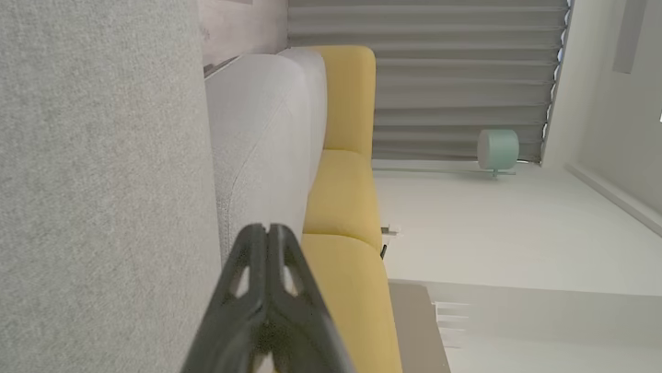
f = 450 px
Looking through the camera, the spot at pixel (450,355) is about 202 centimeters away.
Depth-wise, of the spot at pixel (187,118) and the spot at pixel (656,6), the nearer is the spot at pixel (187,118).
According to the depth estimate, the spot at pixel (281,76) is 124 centimeters from the camera.
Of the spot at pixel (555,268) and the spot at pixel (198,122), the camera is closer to the spot at pixel (198,122).
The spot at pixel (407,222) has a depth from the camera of 271 centimeters.
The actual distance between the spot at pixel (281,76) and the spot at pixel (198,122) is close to 94 centimeters.
